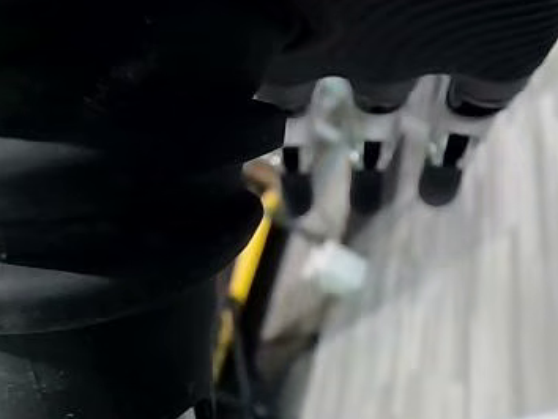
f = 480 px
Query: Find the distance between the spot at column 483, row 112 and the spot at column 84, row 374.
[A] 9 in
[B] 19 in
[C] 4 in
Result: C
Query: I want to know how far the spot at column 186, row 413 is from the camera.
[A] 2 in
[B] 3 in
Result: B
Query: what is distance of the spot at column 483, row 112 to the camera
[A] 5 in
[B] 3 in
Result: A
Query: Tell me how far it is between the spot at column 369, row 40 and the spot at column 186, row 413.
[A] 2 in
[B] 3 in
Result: B
